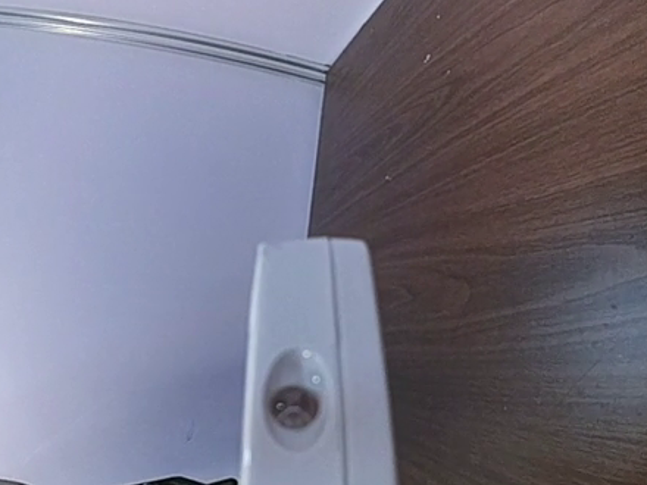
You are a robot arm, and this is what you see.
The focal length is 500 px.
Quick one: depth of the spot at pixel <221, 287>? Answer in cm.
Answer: 79.9 cm.
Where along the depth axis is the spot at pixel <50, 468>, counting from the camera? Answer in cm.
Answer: 65.6 cm.
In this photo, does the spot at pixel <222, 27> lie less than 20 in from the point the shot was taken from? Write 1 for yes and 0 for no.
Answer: 0
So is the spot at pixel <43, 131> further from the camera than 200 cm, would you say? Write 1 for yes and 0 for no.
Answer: 0
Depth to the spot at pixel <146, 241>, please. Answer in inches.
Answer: 30.3 in.
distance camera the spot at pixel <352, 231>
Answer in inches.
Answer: 24.8 in.
